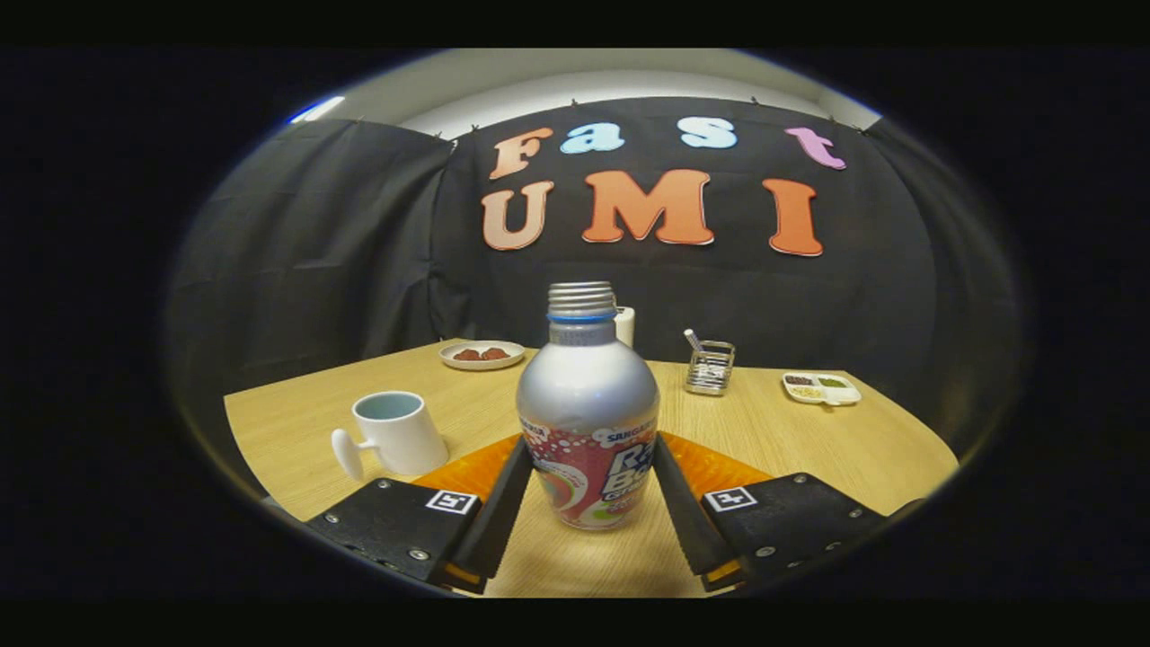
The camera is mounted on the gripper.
grip width for the bottle ... 58 millimetres
range to the bottle ... 103 millimetres
nearer item, the orange coaster vs the divided snack tray ... The orange coaster
front-most of the white container, the wooden table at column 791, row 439 ... The wooden table
